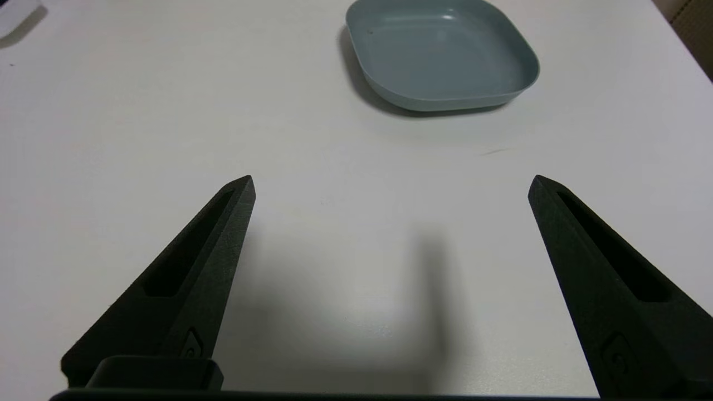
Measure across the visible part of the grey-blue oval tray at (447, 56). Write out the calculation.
True size ≈ 13.6 cm
Edge pixels: (357, 55), (535, 55)
Apparent size = 535 - 357 = 178 px
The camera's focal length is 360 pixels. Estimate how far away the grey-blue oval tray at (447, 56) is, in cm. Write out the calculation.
Distance from the camera = focal length × true size / apparent size = 360 × 13.6 / 178 = 27.5 cm
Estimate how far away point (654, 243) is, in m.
0.21
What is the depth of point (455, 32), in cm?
31.1
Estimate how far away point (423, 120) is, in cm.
25.4
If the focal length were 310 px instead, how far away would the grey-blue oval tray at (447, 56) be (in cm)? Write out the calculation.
Distance from the camera = focal length × true size / apparent size = 310 × 13.6 / 178 = 23.7 cm
